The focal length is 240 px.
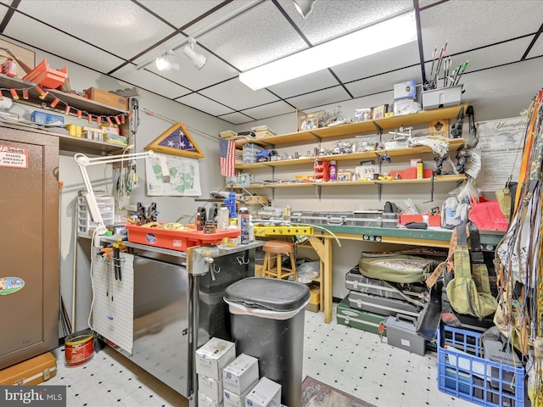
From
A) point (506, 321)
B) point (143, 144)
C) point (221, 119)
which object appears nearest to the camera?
point (506, 321)

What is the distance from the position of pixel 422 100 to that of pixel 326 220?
1.52 meters

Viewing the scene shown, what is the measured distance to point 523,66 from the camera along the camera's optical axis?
231cm

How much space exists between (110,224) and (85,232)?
218 mm

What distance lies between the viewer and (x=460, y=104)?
2.30m

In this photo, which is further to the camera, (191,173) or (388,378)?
(191,173)

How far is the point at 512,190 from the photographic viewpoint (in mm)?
1825

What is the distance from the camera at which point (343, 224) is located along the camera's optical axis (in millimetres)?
2703

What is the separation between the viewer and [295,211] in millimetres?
3336

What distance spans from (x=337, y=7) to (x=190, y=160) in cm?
253

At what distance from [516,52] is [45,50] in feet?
13.7

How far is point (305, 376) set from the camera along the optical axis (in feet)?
6.22

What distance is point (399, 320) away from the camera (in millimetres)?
2361

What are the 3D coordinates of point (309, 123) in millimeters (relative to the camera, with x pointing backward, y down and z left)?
(-3178, -1044, -492)

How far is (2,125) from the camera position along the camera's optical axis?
1.66 m

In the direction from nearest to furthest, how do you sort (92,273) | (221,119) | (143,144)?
(92,273) → (143,144) → (221,119)

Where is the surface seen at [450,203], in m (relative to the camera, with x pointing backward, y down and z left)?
(-2.29, 0.00, -1.69)

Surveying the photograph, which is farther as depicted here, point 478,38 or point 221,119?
point 221,119

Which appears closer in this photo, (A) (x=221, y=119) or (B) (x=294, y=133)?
(B) (x=294, y=133)

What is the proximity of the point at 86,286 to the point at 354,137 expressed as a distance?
347 cm

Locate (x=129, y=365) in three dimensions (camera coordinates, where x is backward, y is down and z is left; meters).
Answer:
(-2.01, 1.33, 1.17)

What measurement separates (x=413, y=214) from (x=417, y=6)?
5.78 ft

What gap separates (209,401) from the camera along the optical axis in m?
1.32
